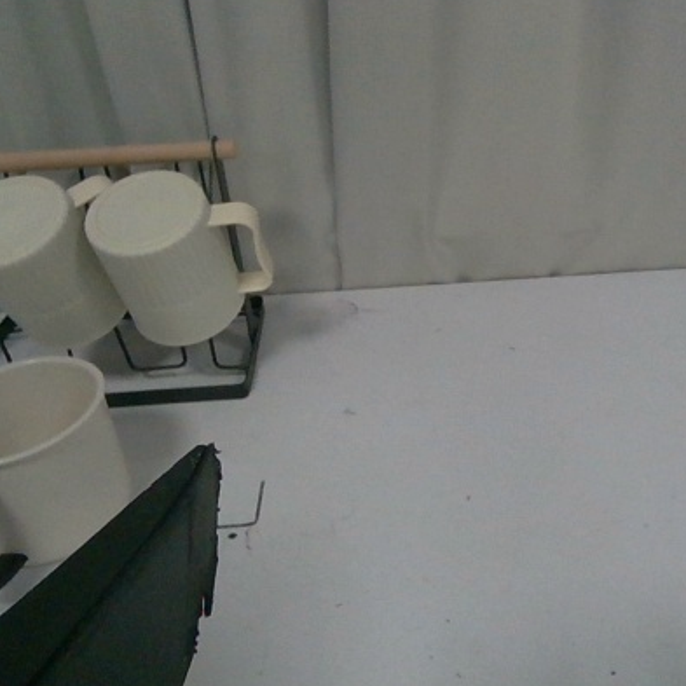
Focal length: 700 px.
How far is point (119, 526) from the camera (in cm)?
8.0
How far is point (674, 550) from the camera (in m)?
0.40
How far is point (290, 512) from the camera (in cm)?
43.1
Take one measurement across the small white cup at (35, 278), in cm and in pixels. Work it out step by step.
Real size ≈ 11.2 cm
Edges: (23, 177), (43, 342)
Size in pixels = sqrt((43 - 23)^2 + (342 - 177)^2) = 166 px
